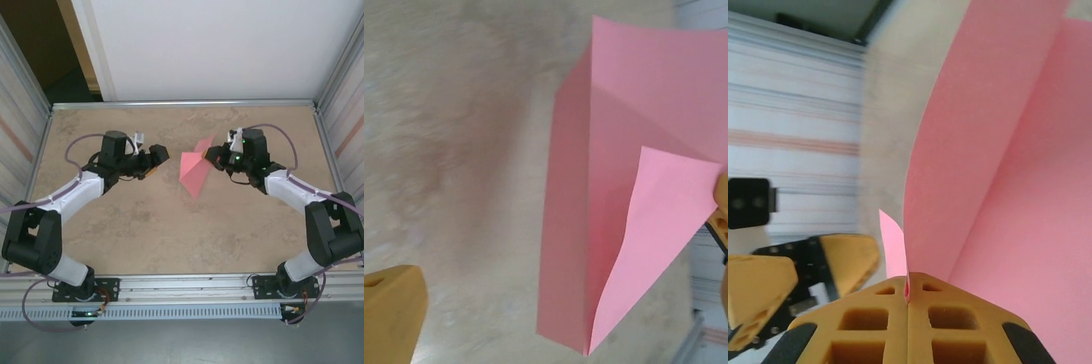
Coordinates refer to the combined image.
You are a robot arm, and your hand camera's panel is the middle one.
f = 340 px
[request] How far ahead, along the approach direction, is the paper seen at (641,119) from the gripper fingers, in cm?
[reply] I'd say 10.3 cm.
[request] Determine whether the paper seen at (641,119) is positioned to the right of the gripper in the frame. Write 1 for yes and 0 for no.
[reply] 1
